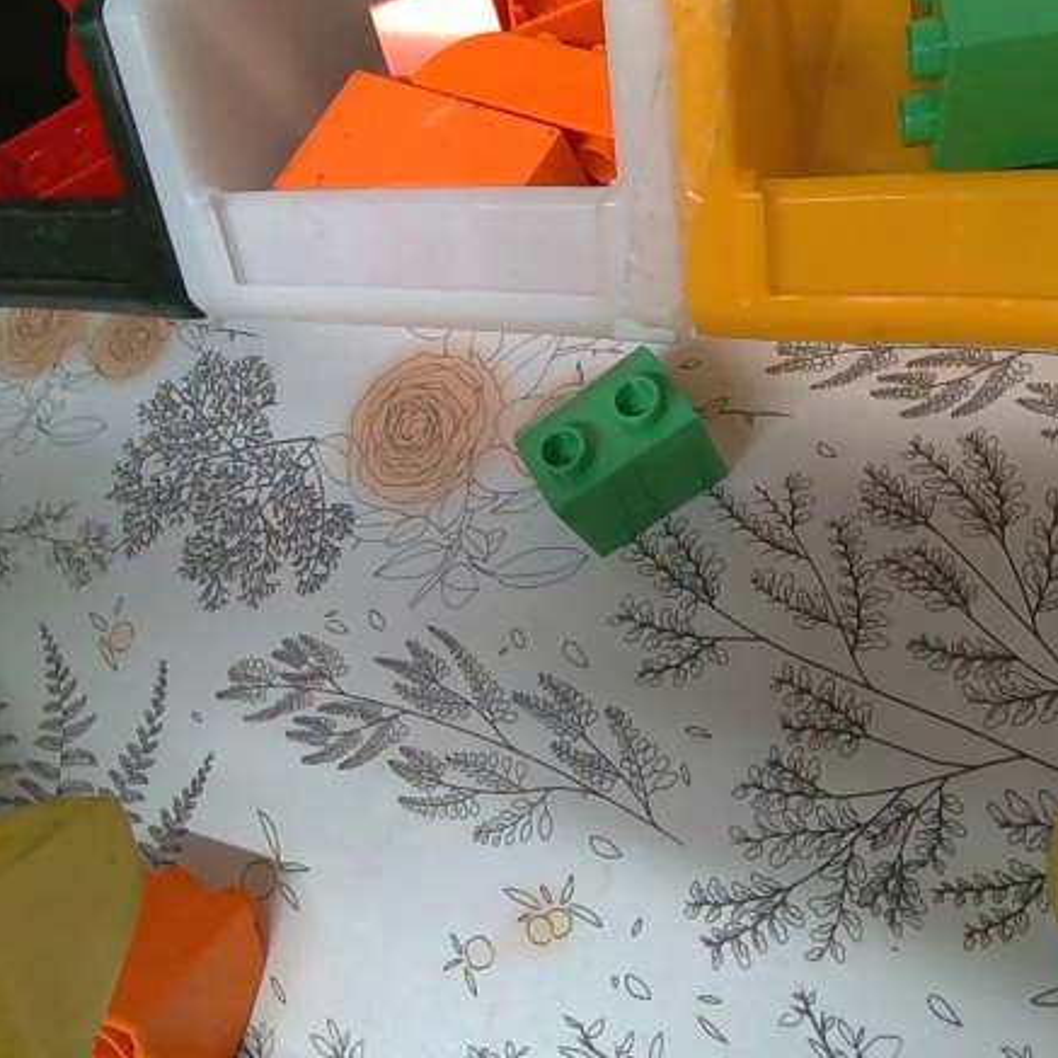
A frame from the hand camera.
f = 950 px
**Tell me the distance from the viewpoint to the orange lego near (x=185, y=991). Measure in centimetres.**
16.9

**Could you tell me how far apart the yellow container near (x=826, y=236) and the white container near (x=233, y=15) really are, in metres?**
0.144

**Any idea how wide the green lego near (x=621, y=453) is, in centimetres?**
3.1

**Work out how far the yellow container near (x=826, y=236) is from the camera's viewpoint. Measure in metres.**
0.159

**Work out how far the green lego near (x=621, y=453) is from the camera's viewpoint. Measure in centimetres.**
17.1

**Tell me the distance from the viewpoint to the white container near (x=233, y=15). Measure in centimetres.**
21.0

